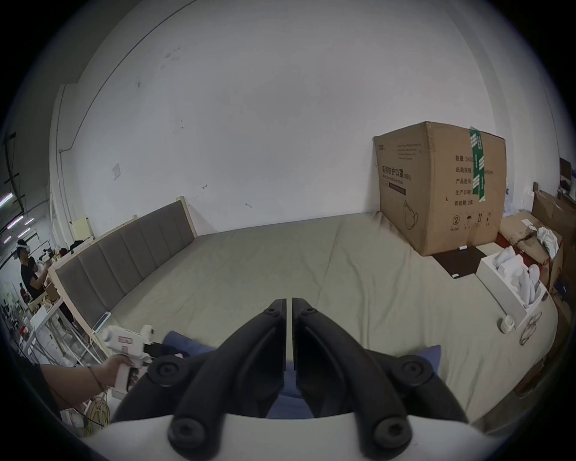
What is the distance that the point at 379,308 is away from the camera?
389mm

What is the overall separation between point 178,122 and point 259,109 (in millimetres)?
719

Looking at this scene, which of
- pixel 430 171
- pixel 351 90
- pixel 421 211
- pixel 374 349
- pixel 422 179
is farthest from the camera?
pixel 351 90

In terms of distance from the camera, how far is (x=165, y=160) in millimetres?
1171

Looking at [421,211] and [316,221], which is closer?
[421,211]

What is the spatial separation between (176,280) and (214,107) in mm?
1176

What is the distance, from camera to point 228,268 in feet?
2.491

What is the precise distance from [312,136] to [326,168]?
22.7 cm

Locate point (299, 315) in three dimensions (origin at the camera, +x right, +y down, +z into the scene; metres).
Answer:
(0.006, 0.046, 0.085)

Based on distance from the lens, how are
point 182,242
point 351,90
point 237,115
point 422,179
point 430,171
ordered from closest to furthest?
point 430,171 < point 422,179 < point 351,90 < point 237,115 < point 182,242

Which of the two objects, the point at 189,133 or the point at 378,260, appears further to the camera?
the point at 189,133

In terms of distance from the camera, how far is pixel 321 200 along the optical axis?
112.6 centimetres

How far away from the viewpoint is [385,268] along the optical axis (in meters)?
0.533

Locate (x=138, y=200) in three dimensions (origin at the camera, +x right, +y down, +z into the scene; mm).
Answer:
(-1657, -331, 1399)

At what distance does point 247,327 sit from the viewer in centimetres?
7.4

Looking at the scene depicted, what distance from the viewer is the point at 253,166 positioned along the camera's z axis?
110.3cm

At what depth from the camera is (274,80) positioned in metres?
0.837

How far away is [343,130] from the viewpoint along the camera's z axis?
91.9cm

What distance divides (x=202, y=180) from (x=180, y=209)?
31.2 centimetres

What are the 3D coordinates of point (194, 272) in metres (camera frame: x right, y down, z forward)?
(-0.479, 0.216, 0.778)

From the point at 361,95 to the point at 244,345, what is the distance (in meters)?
1.264

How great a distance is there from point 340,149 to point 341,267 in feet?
2.507

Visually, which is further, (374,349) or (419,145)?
(419,145)
